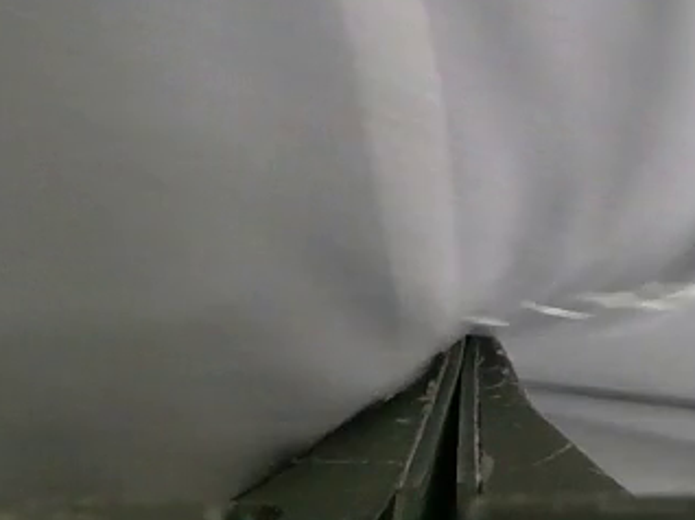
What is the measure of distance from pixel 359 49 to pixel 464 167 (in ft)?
0.09

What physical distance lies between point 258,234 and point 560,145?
5.2cm

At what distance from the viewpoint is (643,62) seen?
0.448ft

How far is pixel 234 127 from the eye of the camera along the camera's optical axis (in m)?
0.12

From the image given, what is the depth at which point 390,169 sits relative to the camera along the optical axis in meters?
0.13

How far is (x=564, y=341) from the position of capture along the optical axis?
15.4 cm

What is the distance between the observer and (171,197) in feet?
0.41

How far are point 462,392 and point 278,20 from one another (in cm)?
5.7

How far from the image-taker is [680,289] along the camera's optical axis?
6.24 inches

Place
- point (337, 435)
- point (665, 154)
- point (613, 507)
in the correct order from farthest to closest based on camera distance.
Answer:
point (665, 154) > point (337, 435) > point (613, 507)

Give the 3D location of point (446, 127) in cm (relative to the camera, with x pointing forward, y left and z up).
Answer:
(13.3, -1.6, 2.1)

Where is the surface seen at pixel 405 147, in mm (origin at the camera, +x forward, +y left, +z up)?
(133, -9, 17)

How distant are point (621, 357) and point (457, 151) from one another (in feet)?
0.18

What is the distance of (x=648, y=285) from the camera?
158mm

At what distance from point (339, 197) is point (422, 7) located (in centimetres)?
3.1

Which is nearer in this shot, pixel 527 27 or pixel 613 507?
pixel 613 507

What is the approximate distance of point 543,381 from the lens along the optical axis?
15.4 centimetres

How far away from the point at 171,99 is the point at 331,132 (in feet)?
0.07

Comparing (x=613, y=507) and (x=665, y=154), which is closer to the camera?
(x=613, y=507)

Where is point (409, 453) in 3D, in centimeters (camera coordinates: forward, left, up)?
(9.2, -0.7, -2.1)

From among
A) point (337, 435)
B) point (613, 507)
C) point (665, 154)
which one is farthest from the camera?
point (665, 154)

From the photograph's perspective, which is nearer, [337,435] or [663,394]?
[337,435]

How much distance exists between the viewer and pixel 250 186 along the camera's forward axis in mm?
128
